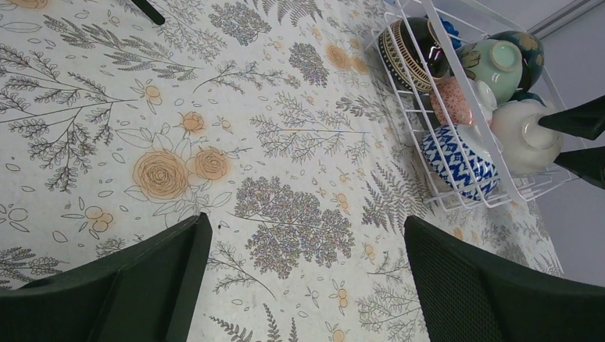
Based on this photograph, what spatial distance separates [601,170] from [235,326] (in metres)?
0.52

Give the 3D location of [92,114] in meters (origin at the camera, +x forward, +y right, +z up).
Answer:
(0.239, -0.148, 0.040)

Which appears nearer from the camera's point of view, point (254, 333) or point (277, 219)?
point (254, 333)

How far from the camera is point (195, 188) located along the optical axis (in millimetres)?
263

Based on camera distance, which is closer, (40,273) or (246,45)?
(40,273)

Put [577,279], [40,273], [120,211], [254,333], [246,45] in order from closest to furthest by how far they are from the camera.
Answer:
1. [40,273]
2. [120,211]
3. [254,333]
4. [246,45]
5. [577,279]

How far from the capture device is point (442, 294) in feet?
0.34

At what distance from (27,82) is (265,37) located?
0.23 meters

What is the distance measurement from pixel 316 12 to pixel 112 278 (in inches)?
17.74

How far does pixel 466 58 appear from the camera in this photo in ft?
1.80

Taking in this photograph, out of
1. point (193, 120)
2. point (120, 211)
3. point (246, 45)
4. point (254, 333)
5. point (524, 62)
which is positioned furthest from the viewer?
point (524, 62)

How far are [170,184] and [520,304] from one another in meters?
0.24

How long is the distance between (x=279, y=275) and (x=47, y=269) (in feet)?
0.51

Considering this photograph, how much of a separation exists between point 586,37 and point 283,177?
0.76 meters

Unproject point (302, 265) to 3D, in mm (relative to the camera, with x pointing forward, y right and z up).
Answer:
(293, 0, -83)

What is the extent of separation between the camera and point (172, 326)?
108 mm

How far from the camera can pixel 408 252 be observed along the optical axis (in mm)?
139

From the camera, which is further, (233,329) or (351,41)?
(351,41)

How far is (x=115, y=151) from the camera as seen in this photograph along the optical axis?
0.781 ft

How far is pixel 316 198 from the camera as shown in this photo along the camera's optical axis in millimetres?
331

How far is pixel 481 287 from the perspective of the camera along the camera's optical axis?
0.263 feet

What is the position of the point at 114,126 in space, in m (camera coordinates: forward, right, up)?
(0.245, -0.136, 0.032)

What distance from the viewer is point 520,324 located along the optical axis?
2.55 inches
